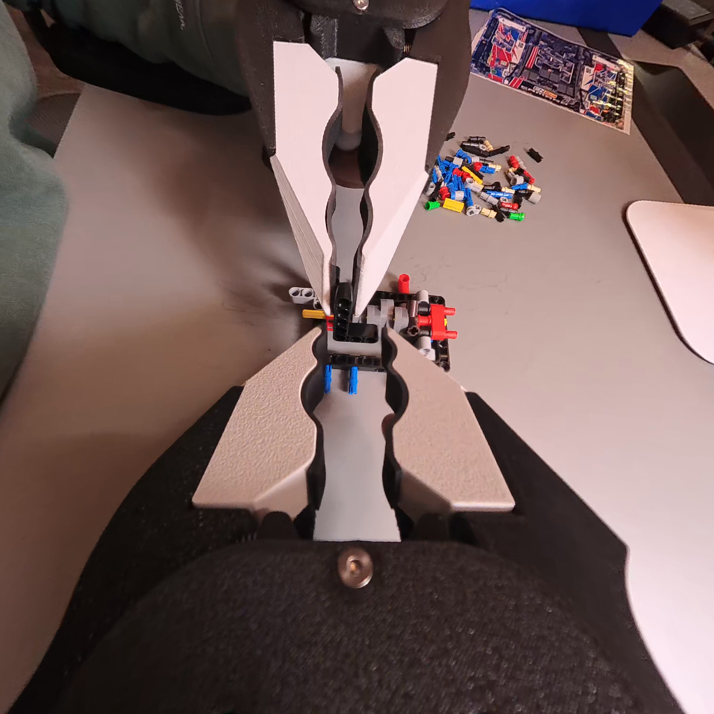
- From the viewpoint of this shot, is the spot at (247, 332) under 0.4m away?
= yes
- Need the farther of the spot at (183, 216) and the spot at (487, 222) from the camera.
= spot at (487, 222)
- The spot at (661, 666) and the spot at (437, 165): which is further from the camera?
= spot at (437, 165)
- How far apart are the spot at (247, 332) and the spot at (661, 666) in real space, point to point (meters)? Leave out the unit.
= 0.286
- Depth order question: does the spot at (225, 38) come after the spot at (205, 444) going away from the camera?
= yes
